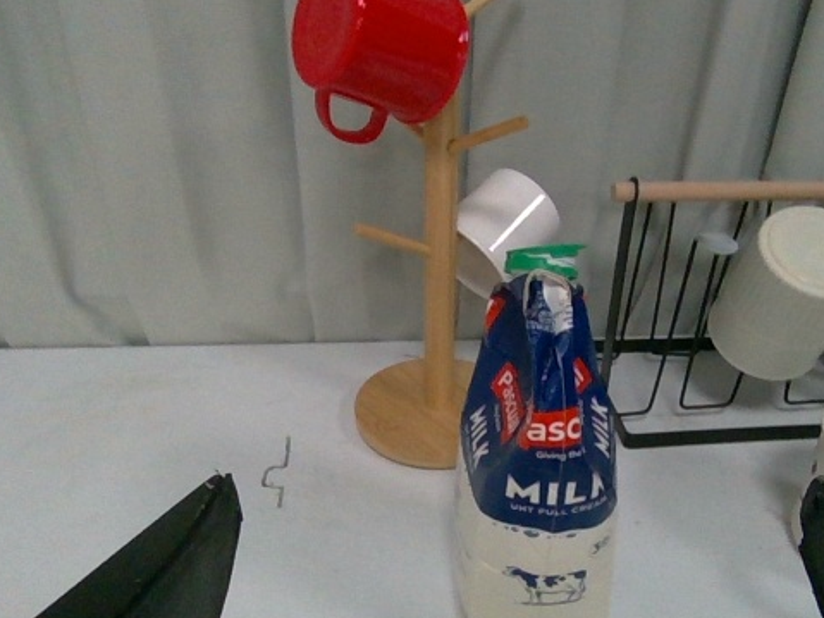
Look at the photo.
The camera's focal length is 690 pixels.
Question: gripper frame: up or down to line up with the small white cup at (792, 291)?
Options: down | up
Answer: down

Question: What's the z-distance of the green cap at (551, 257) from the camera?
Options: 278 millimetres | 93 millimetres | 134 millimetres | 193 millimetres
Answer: 278 millimetres

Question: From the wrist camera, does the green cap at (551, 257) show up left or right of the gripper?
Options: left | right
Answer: right

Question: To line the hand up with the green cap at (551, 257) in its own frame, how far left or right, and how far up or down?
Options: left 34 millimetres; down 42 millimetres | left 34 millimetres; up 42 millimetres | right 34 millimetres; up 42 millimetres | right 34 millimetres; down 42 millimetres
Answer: right 34 millimetres; down 42 millimetres

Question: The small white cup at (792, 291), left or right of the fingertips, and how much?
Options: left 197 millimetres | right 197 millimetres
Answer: right 197 millimetres

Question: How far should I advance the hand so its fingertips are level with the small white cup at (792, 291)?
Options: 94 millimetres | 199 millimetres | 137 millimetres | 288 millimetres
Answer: 288 millimetres

